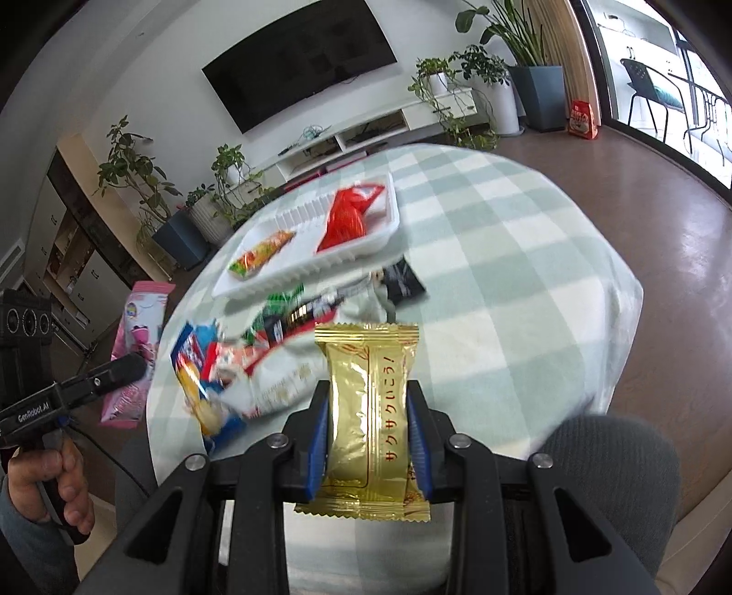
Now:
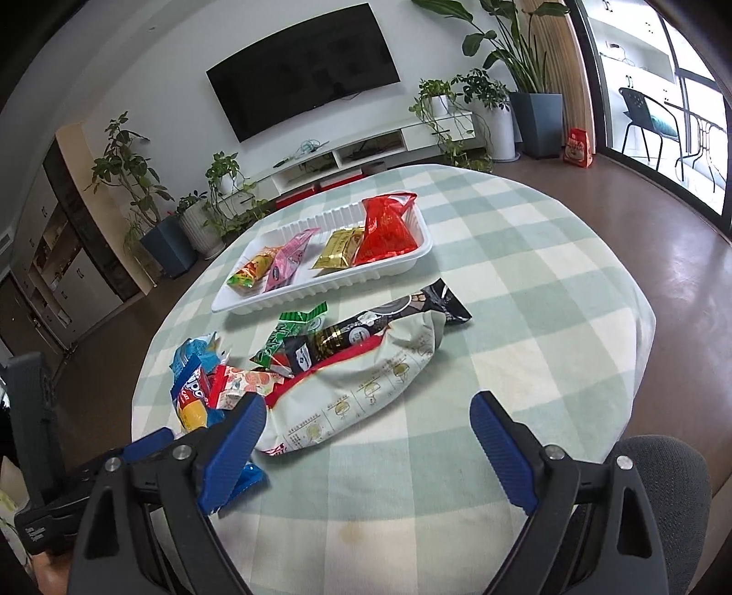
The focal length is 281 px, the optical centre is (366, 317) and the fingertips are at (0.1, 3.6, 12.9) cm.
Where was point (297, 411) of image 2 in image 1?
[268, 377]
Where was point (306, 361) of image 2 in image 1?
[280, 336]
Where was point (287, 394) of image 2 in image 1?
[260, 363]
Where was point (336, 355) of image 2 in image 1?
[298, 329]
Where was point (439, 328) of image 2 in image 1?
[386, 302]
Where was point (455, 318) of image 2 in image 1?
[409, 292]
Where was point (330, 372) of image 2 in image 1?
[294, 344]
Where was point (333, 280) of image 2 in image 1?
[312, 263]
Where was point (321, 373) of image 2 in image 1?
[288, 344]
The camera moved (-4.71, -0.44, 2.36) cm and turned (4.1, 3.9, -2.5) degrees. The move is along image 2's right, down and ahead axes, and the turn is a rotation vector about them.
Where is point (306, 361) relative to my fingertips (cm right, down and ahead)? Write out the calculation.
Match in image 1: (280, 336)
Lens distortion: small
Corrected for the turn = (280, 336) rotated by (-4.1, -3.9, 2.5) degrees = (257, 353)
Disparity in x = 257 − 306 = -49 px
Pixels from centre = 257 − 366 = -109 px
Depth = (focal length × move right − pixels from centre × move ahead) / disparity = (281 × (-4.71) − (-109) × 2.36) / (-49) = (-1323.51 − (-257.24)) / (-49) = -1066.27 / (-49) = 21.8 cm
Right of the camera ≈ -4.8 cm
Down from the camera ≈ 3.5 cm
From the fingertips = (right, down, depth) − fingertips = (-4.8, 3.5, 21.8) − (0.1, 3.6, 12.9) = (-4.9, -0.1, 8.9) cm
Between the fingers? no
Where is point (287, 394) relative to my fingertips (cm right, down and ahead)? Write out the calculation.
Match in image 1: (260, 363)
Lens distortion: small
Corrected for the turn = (260, 363) rotated by (-4.1, -3.9, 2.5) degrees = (233, 380)
Disparity in x = 233 − 287 = -54 px
Pixels from centre = 233 − 366 = -133 px
Depth = (focal length × move right − pixels from centre × move ahead) / disparity = (281 × (-4.71) − (-133) × 2.36) / (-54) = (-1323.51 − (-313.88)) / (-54) = -1009.63 / (-54) = 18.7 cm
Right of the camera ≈ -5.6 cm
Down from the camera ≈ 5.4 cm
From the fingertips = (right, down, depth) − fingertips = (-5.6, 5.4, 18.7) − (0.1, 3.6, 12.9) = (-5.7, 1.8, 5.8) cm
Between the fingers? no
